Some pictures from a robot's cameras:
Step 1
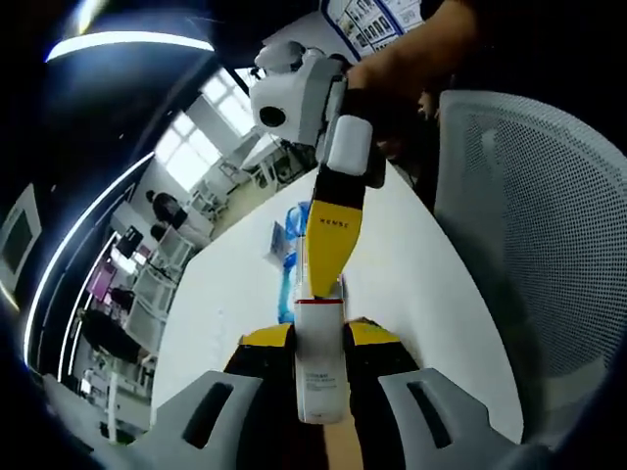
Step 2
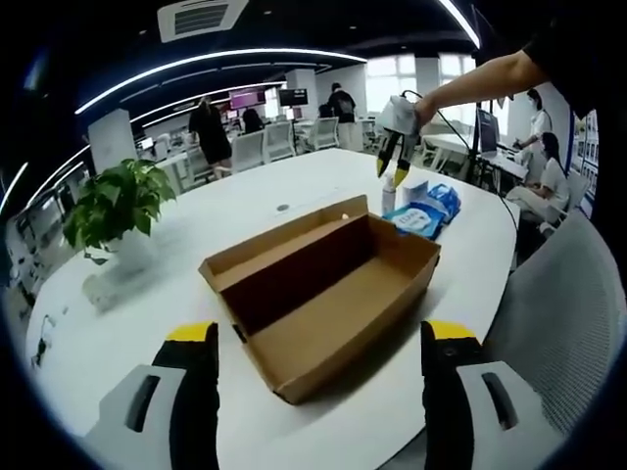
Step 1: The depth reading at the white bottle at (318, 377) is 9.2 cm.
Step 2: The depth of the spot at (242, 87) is 505.1 cm.
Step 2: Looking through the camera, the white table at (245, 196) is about 73.2 cm away.
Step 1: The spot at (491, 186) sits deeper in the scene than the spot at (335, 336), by 9.5 cm.
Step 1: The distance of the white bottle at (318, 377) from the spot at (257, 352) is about 4.3 cm.
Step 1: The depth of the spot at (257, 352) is 7.2 cm.
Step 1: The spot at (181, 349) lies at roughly 53.0 cm from the camera.
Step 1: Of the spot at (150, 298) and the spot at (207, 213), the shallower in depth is the spot at (150, 298).
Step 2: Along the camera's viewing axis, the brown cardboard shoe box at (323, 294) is 33.8 cm out.
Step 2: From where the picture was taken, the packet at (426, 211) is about 47.7 cm away.
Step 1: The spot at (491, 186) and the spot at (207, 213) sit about 491.8 cm from each other.
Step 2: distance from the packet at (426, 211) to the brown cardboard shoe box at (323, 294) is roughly 33.8 cm
